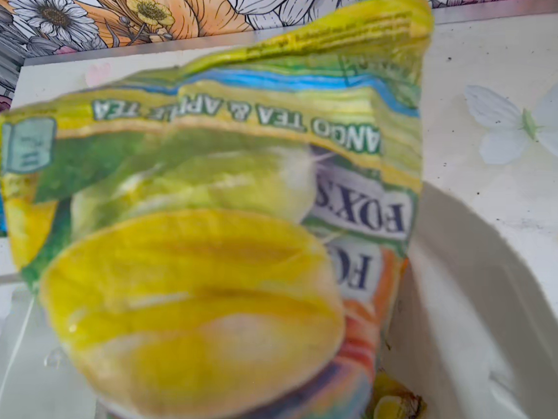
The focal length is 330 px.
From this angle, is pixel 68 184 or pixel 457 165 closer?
pixel 68 184

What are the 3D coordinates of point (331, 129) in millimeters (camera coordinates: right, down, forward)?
(11, -17, 74)

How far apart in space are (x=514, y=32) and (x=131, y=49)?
0.521 m

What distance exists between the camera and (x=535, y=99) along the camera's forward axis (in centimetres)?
33.7

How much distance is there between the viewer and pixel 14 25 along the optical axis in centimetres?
51.1

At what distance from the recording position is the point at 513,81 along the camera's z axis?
0.345 m

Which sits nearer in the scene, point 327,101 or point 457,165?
point 327,101

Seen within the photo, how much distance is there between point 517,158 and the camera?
0.331 metres

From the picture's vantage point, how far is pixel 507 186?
32.9 cm

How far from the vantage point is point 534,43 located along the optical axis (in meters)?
0.346

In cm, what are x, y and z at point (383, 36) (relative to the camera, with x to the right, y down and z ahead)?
(2.6, -4.1, 8.3)

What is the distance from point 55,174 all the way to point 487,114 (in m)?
0.391

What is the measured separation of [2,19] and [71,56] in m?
0.103

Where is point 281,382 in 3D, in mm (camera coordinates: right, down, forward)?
(0, 30, 63)

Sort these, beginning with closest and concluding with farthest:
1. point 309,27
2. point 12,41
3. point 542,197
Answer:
point 309,27
point 542,197
point 12,41

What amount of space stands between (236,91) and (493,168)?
342 millimetres

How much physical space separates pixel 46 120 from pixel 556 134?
1.341ft

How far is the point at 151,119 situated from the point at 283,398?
0.059 metres

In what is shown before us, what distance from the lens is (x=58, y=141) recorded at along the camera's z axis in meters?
0.066

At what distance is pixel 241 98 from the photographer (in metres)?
0.073

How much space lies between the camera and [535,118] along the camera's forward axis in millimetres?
334

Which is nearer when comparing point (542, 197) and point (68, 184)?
point (68, 184)

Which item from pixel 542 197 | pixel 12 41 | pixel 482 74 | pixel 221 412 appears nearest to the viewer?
pixel 221 412
